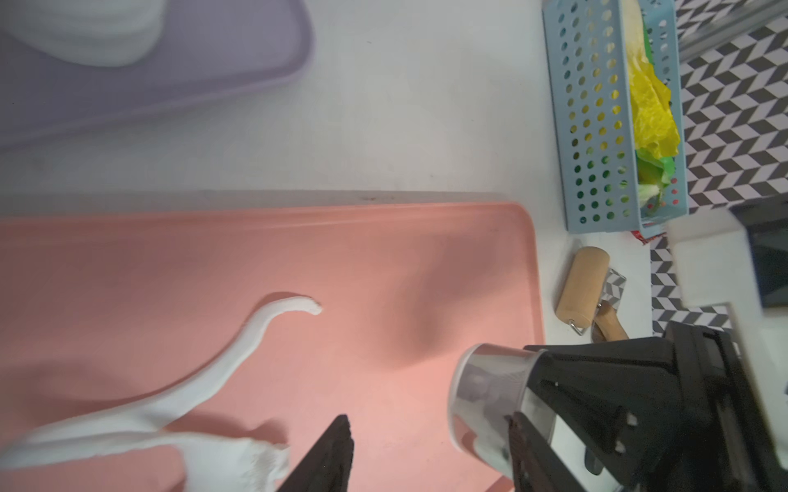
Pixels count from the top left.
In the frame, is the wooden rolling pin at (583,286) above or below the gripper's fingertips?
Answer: Above
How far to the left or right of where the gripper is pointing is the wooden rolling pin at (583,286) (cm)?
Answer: Right 21.5 cm
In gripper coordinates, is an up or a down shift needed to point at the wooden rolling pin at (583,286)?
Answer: Down
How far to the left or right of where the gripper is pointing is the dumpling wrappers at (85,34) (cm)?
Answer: Left 13.6 cm
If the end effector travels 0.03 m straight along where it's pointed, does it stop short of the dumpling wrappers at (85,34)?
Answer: Yes
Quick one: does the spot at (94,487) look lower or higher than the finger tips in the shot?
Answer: Lower
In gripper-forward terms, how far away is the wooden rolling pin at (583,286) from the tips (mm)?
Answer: 227 mm
